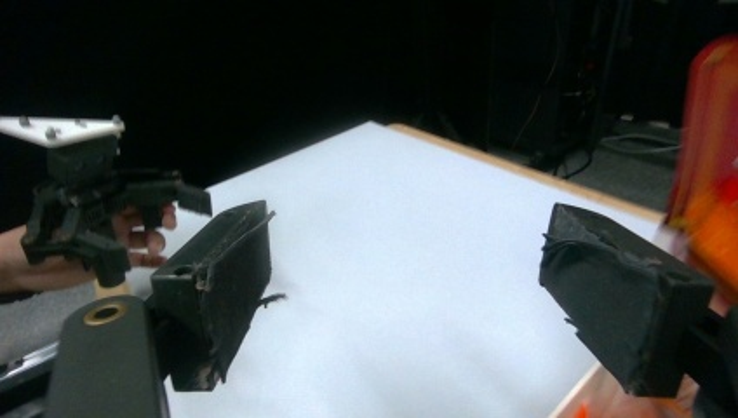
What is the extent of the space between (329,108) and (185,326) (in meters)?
1.454

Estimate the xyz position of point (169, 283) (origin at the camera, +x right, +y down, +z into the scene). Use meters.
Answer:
(-0.034, 0.013, 0.065)

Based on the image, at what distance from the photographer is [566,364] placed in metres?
0.298

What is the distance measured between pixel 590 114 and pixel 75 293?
222.3 cm

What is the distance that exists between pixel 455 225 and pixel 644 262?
402mm

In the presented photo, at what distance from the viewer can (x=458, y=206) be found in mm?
498

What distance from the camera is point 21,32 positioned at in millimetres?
853

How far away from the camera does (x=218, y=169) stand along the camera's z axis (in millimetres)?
1241

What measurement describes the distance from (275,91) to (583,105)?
1327 mm

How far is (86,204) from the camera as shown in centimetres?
31.4

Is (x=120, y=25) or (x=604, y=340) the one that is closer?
(x=604, y=340)

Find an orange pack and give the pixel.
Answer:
[709, 175]

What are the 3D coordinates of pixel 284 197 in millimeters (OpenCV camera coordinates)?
(-127, -16, 576)

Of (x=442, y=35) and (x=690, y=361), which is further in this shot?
(x=442, y=35)

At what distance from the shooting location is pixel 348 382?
312mm

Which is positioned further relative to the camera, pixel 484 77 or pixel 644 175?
pixel 644 175

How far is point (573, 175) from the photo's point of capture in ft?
5.440

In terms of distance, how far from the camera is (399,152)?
2.138ft
